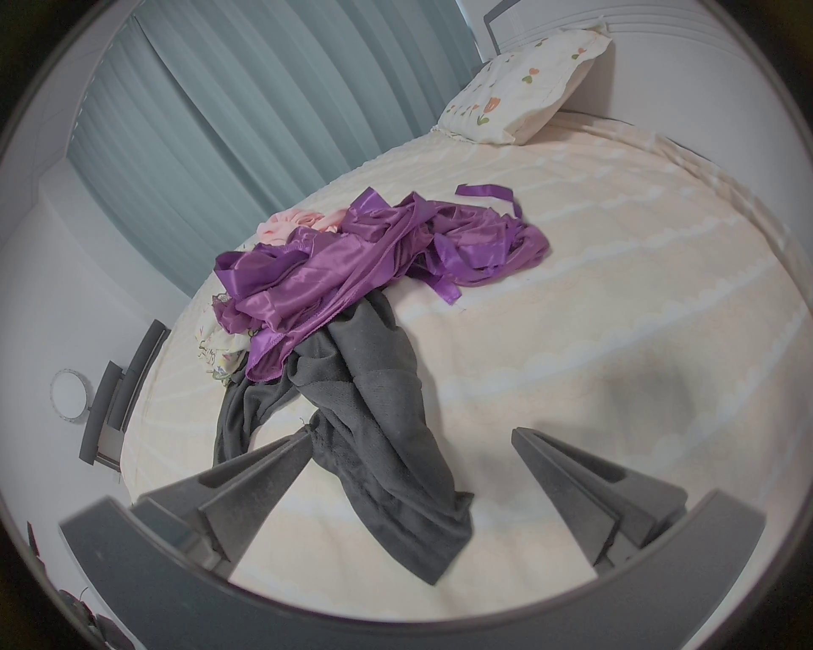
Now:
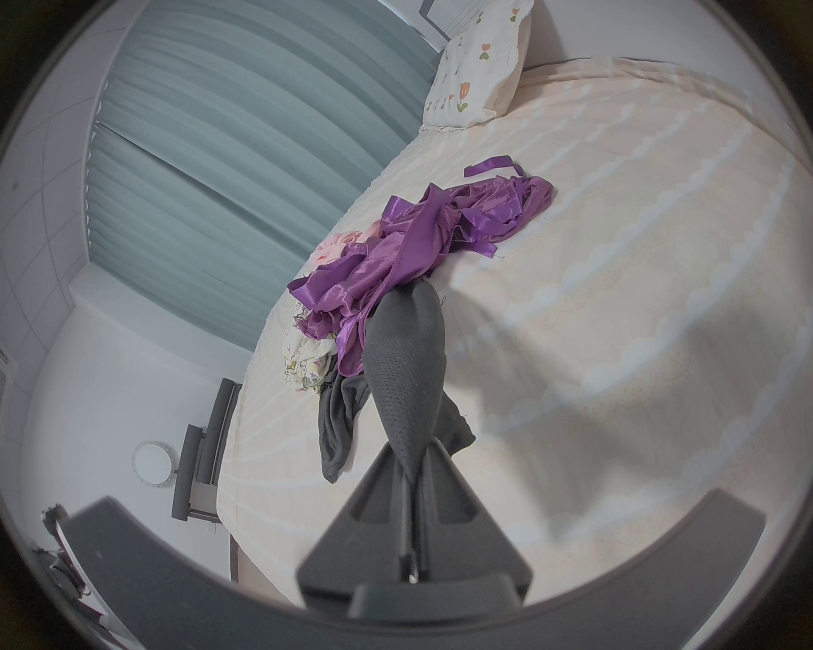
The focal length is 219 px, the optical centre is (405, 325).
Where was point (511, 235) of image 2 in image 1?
[483, 285]
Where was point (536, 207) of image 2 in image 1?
[522, 262]
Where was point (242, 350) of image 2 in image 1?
[182, 294]
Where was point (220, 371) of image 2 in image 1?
[155, 311]
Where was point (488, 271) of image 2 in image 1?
[441, 320]
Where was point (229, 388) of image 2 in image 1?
[158, 332]
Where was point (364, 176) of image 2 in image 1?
[360, 155]
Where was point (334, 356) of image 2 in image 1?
[247, 354]
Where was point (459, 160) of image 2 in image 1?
[457, 173]
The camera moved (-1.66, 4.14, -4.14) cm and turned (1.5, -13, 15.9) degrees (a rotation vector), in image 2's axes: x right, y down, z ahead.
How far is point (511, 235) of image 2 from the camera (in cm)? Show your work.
Same point in image 1: (483, 285)
Lens distortion: too large to triangulate
Depth by eye ≈ 20.8 cm
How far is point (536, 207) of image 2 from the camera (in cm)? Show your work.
Same point in image 1: (522, 262)
Lens distortion: too large to triangulate
Depth by eye ≈ 18.6 cm
